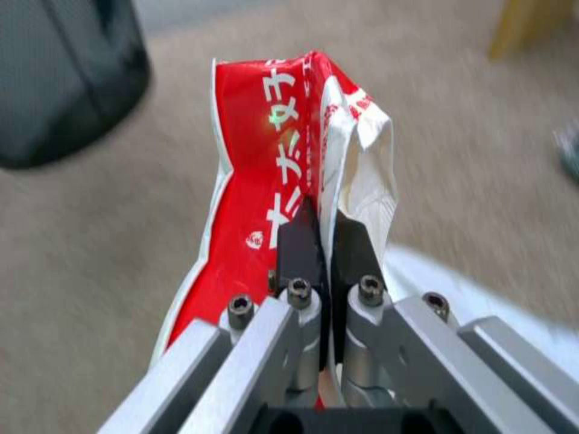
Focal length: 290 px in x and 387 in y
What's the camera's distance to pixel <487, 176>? 39.4 centimeters
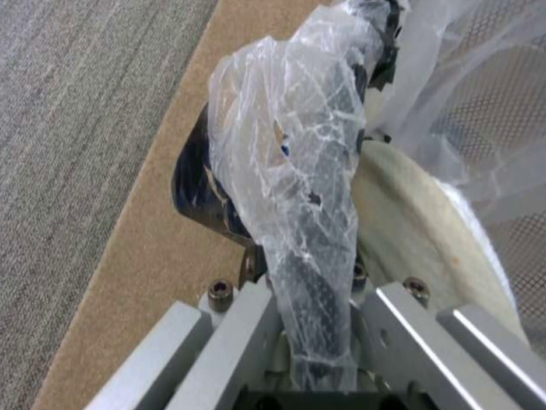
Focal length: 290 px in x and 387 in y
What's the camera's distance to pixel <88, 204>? 43.3 centimeters
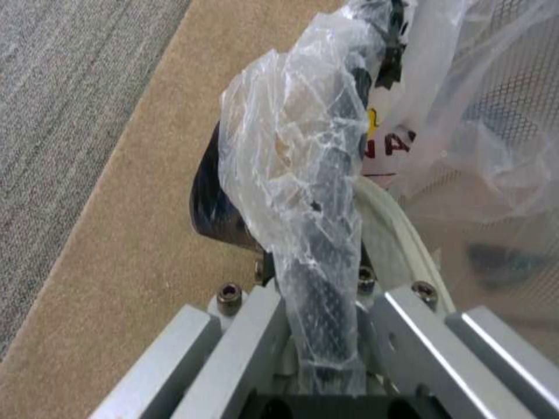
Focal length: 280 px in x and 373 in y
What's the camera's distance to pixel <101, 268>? 39.3 centimeters
